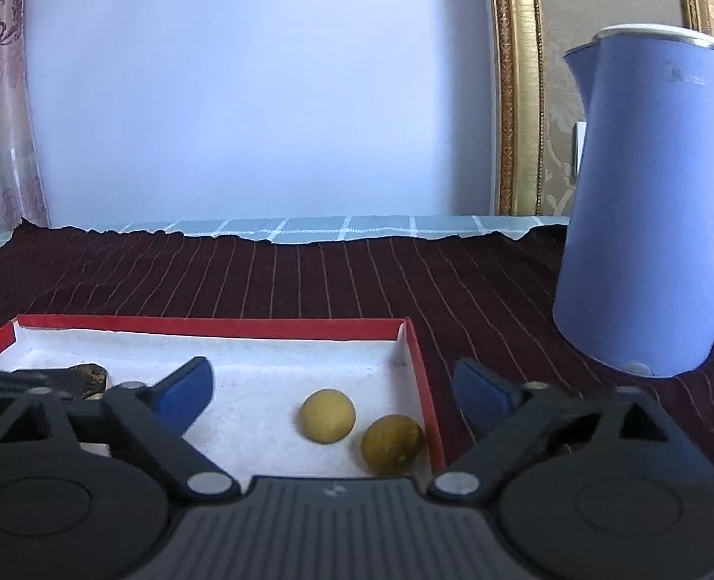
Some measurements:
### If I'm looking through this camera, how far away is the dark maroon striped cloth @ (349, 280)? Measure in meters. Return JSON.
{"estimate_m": 0.393}

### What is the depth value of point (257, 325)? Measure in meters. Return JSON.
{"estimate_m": 0.262}

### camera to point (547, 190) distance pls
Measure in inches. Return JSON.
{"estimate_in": 24.4}

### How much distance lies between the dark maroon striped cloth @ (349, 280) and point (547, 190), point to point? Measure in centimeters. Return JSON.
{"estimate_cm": 41.9}

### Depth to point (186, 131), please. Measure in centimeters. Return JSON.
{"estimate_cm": 80.6}

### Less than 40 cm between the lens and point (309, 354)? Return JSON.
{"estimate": true}

